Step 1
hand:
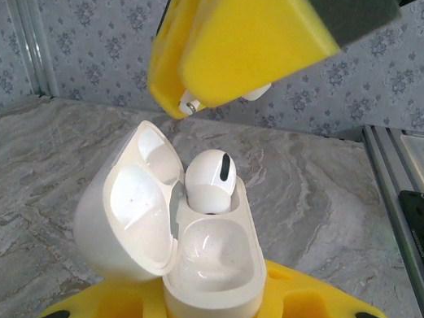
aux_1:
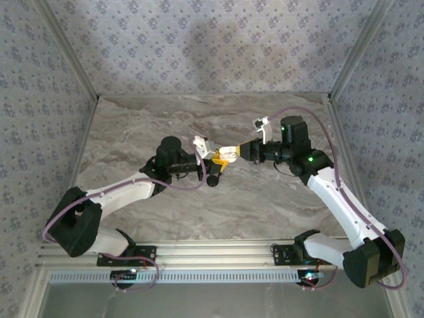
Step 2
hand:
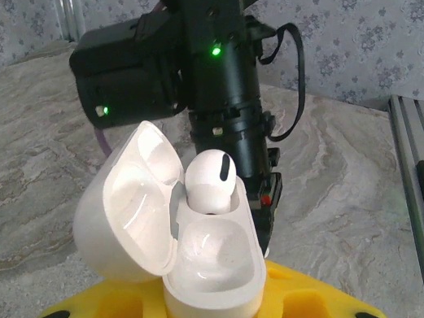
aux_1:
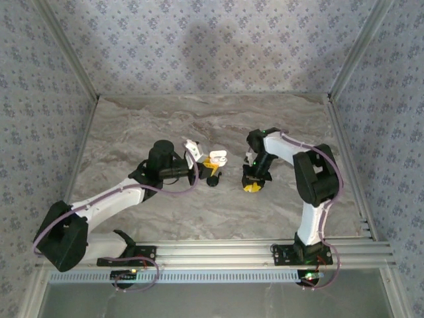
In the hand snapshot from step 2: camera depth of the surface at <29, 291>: 29 cm
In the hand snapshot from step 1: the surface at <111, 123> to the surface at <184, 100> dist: 57 cm
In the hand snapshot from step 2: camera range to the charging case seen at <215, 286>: 6 cm
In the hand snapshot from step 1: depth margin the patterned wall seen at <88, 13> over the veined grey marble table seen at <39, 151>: 9 cm
